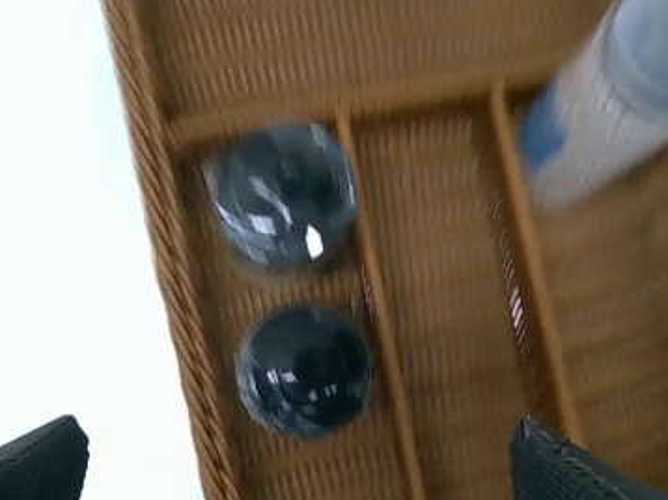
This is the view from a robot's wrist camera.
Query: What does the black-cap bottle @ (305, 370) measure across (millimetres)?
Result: 58 mm.
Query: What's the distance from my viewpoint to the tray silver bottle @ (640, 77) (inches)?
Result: 11.3 in.
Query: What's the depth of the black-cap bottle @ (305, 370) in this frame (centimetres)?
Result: 30.4 cm.
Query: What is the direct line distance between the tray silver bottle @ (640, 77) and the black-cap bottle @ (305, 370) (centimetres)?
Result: 17.7 cm.
